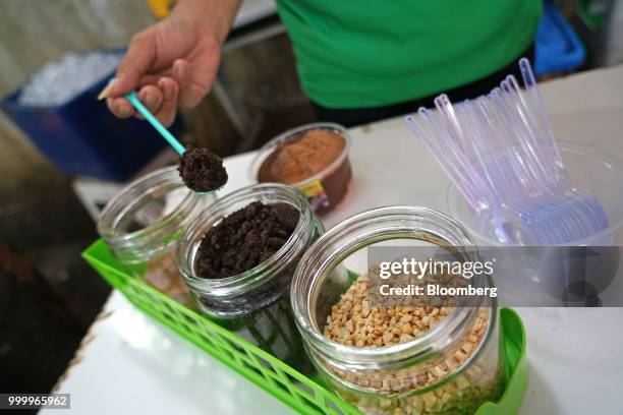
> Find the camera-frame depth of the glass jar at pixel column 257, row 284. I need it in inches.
12.8
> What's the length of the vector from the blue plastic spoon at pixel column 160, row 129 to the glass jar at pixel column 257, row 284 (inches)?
5.5
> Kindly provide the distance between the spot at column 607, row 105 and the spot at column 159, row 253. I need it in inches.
13.8
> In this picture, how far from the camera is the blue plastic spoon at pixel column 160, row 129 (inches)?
15.7
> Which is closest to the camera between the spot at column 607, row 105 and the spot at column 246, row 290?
spot at column 246, row 290
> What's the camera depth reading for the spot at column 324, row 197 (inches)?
17.2
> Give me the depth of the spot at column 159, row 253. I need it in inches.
15.9
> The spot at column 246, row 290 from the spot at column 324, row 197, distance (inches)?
5.2
